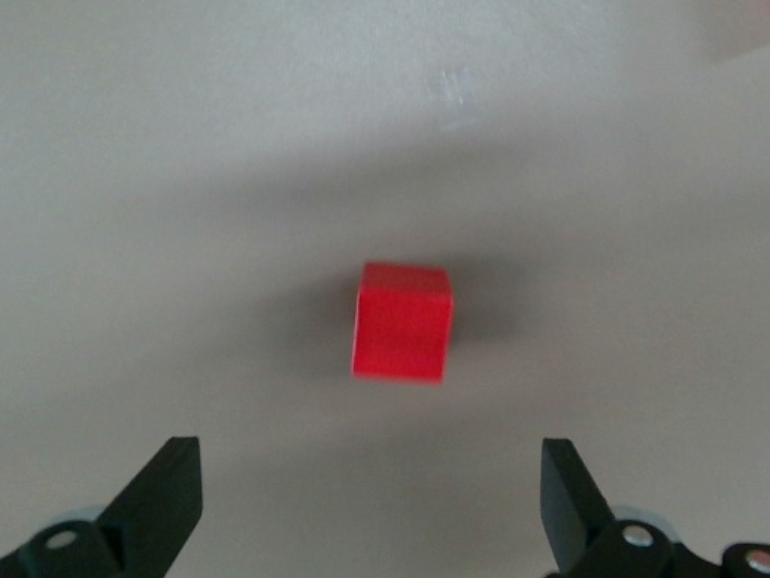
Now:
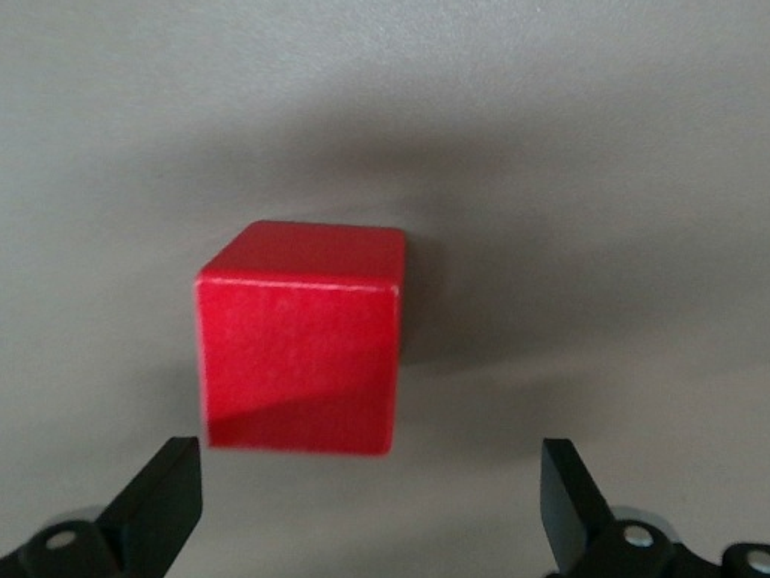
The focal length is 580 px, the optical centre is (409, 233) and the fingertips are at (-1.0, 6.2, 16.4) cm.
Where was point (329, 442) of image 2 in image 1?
[413, 374]
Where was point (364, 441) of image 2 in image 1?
[430, 375]
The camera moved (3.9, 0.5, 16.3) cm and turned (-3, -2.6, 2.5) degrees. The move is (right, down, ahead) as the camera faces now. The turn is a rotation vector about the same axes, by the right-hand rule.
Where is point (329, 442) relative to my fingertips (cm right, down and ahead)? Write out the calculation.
Match in image 1: (413, 374)
Lens distortion: small
With the camera's turn undone = (413, 374) rotated by (3, 2.6, -2.5) degrees = (445, 342)
Parallax in x = 445 − 329 = 116 px
Pixels from centre = 445 − 409 = 36 px
Depth = (focal length × move right − pixels from centre × move ahead) / parallax = (580 × 3.9 − 36 × 16.3) / 116 = (2262 − 586.8) / 116 = 1675.2 / 116 = 14.4 cm
Right of the camera = (x − centre x) × depth / focal length = (329 − 409) × 14.4 / 580 = -2.0 cm
Down from the camera = (y − centre y) × depth / focal length = (442 − 233) × 14.4 / 580 = 5.2 cm
Offset = (right, down, depth) − fingertips = (-2.0, 5.2, 14.4) − (-1.0, 6.2, 16.4) = (-1.0, -1.0, -2.0) cm
Between the fingers? maybe
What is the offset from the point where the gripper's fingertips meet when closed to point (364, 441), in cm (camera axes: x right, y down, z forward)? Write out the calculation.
Match in image 1: (430, 375)
Lens distortion: small
With the camera's turn undone = (430, 375) rotated by (3, 2.6, -2.5) degrees = (461, 342)
Parallax in y = 342 − 441 = -99 px
Pixels from centre = 342 − 233 = 109 px
Depth = (focal length × move down − pixels from centre × move ahead) / parallax = (580 × 0.5 − 109 × 16.3) / (-99) = (290 − 1776.7) / (-99) = -1486.7 / (-99) = 15.0 cm
Right of the camera = (x − centre x) × depth / focal length = (364 − 409) × 15.0 / 580 = -1.2 cm
Down from the camera = (y − centre y) × depth / focal length = (441 − 233) × 15.0 / 580 = 5.4 cm
Offset = (right, down, depth) − fingertips = (-1.2, 5.4, 15.0) − (-1.0, 6.2, 16.4) = (-0.2, -0.8, -1.4) cm
Between the fingers? yes
